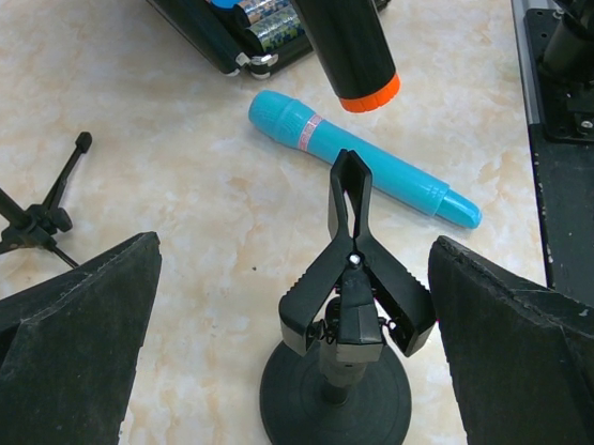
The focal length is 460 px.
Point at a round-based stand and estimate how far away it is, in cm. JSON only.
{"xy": [302, 420], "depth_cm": 32.4}
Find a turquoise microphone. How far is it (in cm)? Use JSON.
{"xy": [283, 118], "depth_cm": 44.1}
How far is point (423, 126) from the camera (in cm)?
47.6
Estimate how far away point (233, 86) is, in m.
0.518
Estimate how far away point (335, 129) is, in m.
0.435
